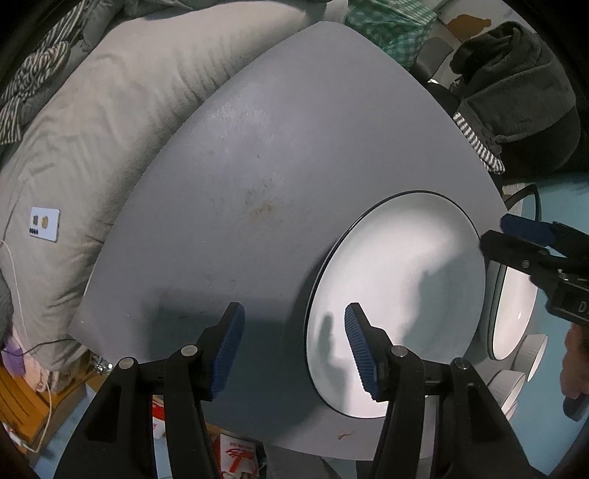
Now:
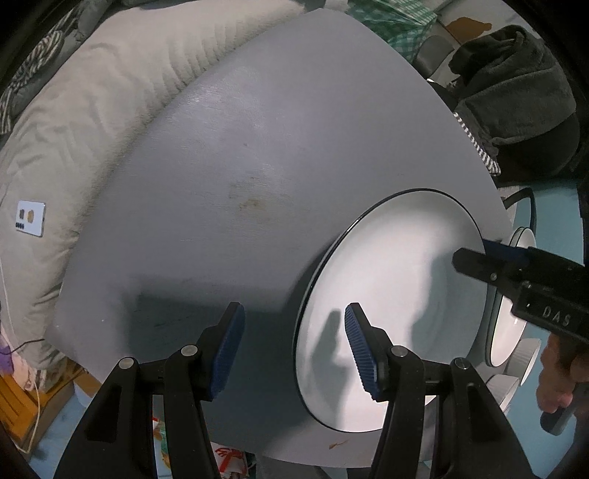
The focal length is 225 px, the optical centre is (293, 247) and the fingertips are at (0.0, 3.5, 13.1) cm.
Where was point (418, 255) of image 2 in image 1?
[416, 253]
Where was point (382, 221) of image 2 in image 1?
[380, 221]
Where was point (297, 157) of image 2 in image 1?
[301, 165]
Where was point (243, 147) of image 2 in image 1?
[253, 158]
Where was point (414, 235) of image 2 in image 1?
[412, 234]
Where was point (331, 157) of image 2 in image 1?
[332, 164]
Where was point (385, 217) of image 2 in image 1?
[384, 217]
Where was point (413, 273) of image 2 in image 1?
[413, 272]
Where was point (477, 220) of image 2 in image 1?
[474, 220]
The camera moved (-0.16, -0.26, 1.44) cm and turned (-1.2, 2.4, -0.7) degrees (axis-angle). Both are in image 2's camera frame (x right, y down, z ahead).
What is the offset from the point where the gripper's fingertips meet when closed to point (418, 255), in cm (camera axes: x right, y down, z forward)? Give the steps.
Same point in image 1: (416, 253)
Lens distortion: large, but it mostly cancels out here
Corrected for the turn = (416, 253) rotated by (1.2, -2.4, 0.7) degrees = (404, 250)
Parallax in x = 404 - 418 = -14 px
Pixels from centre = 404 - 293 = 111 px
Depth = (focal length · move right - pixels from centre · move ahead) / parallax = (225 · (-0.16) - 111 · 1.44) / (-14) = (-36 - 159.84) / (-14) = -195.84 / (-14) = 14.0 cm
Right of the camera ≈ 8.7 cm
Down from the camera ≈ 0.5 cm
From the fingertips = (right, down, depth) - fingertips = (8.7, 0.5, 14.0) - (0.0, 3.5, 13.1) = (8.7, -3.0, 0.9) cm
Between the fingers? no
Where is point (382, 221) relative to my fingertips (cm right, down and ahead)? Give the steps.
Same point in image 1: (380, 221)
Lens distortion: small
Corrected for the turn = (380, 221) rotated by (1.2, -2.4, 0.7) degrees = (370, 218)
Parallax in x = 370 - 382 = -12 px
Pixels from centre = 370 - 293 = 77 px
Depth = (focal length · move right - pixels from centre · move ahead) / parallax = (225 · (-0.16) - 77 · 1.44) / (-12) = (-36 - 110.88) / (-12) = -146.88 / (-12) = 12.2 cm
Right of the camera ≈ 5.1 cm
Down from the camera ≈ -1.5 cm
From the fingertips = (right, down, depth) - fingertips = (5.1, -1.5, 12.2) - (0.0, 3.5, 13.1) = (5.1, -5.0, -0.9) cm
Between the fingers? no
